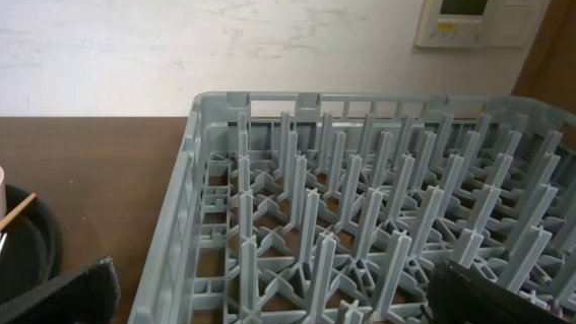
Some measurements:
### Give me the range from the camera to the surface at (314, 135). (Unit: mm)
471 mm.

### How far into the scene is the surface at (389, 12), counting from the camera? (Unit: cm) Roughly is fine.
56 cm.

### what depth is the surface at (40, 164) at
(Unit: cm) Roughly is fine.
44 cm.

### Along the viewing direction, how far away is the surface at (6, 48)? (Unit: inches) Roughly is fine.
20 in.

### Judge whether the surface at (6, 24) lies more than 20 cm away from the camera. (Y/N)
Y.

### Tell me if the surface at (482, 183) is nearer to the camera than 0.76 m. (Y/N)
Y.

